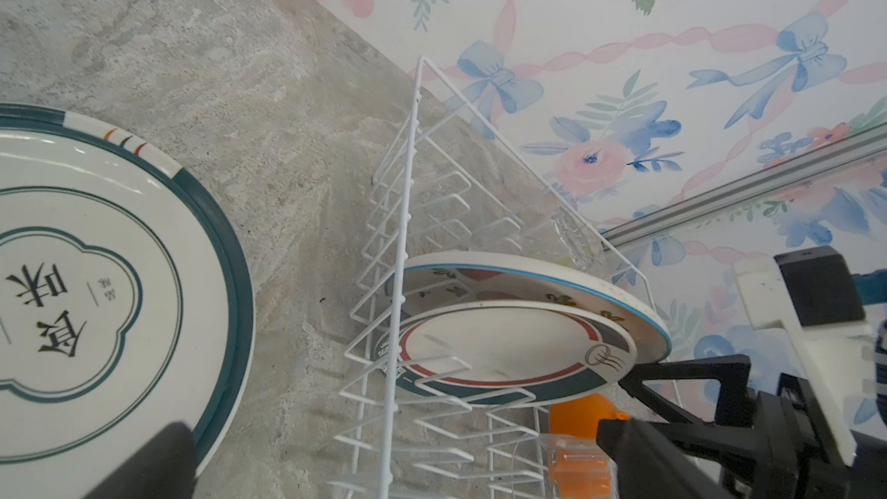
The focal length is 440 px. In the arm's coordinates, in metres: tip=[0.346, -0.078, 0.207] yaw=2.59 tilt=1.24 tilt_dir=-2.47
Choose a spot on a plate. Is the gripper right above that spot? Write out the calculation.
Plate: pixel (26, 304)
Spot straight below the gripper: (115, 498)
Error right in the picture ≈ -0.065 m
Error up in the picture ≈ 0.068 m
Picture right, in the arm's axes = (cos(yaw), sin(yaw)) = (cos(2.59), sin(2.59)) = (-0.852, 0.524)
Picture up, in the arm's axes = (-sin(yaw), cos(yaw)) = (-0.524, -0.852)
Move = error right × picture right + error up × picture up = -0.065 × (-0.852, 0.524) + 0.068 × (-0.524, -0.852) = (0.020, -0.092) m
New position = tip + move = (0.346, -0.078) + (0.020, -0.092) = (0.366, -0.170) m
Distance to move = √(0.020² + (-0.092)²) = 0.094 m
Lined up (within 0.02 m)? 0.094 ≥ 0.02, so no
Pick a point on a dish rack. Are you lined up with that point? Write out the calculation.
Dish rack: pixel (437, 207)
Spot straight below the gripper: (115, 498)
Error right in the picture ≈ 0.240 m
Error up in the picture ≈ 0.266 m
Picture right, in the arm's axes = (cos(yaw), sin(yaw)) = (cos(2.59), sin(2.59)) = (-0.852, 0.524)
Picture up, in the arm's axes = (-sin(yaw), cos(yaw)) = (-0.524, -0.852)
Move = error right × picture right + error up × picture up = 0.240 × (-0.852, 0.524) + 0.266 × (-0.524, -0.852) = (-0.344, -0.101) m
New position = tip + move = (0.346, -0.078) + (-0.344, -0.101) = (0.002, -0.179) m
Distance to move = √((-0.344)² + (-0.101)²) = 0.359 m
Lined up (within 0.02 m)? 0.359 ≥ 0.02, so no
